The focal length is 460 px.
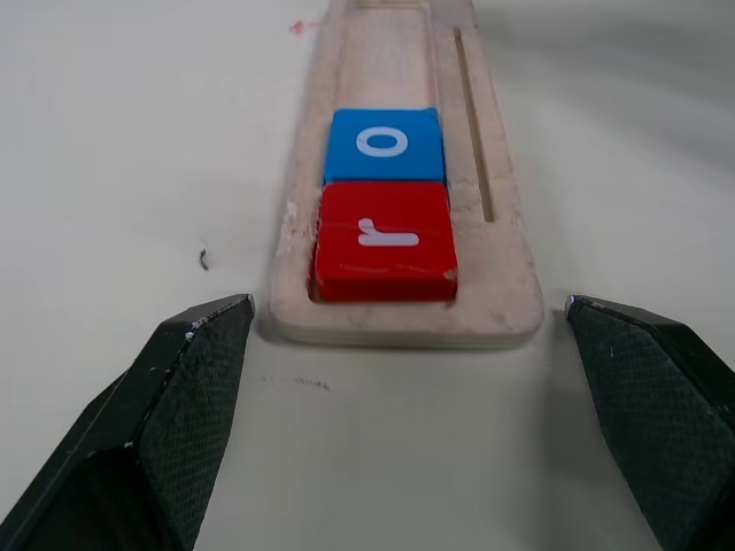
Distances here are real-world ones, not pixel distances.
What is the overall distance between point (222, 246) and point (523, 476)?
3.21 inches

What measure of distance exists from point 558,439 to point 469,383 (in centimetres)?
1.9

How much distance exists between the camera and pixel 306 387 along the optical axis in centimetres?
9.0

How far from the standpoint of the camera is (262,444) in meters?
0.083

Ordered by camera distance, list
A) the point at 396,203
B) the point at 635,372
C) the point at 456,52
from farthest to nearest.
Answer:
the point at 456,52 → the point at 396,203 → the point at 635,372

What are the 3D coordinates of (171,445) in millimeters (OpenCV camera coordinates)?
(-28, 24, 64)

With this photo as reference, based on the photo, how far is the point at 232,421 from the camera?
8.6cm

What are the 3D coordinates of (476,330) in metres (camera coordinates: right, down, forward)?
(0.022, 0.011, 0.094)

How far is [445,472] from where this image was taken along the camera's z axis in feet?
0.267

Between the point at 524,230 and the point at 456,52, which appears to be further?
the point at 456,52

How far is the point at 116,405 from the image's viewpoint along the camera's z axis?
0.060 meters

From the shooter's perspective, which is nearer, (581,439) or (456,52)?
(581,439)

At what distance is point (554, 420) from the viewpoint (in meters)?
0.088

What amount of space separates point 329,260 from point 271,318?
18 millimetres

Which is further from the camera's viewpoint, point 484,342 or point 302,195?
point 302,195

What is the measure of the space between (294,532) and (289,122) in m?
0.110

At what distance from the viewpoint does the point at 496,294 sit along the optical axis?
9.9cm

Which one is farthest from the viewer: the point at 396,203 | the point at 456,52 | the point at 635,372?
the point at 456,52

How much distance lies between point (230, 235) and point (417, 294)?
49mm

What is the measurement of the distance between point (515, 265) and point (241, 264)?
0.063 meters

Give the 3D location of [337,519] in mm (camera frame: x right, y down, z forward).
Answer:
(-5, 41, 76)

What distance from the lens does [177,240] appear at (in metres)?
0.110

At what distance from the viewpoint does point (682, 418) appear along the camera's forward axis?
0.065 m
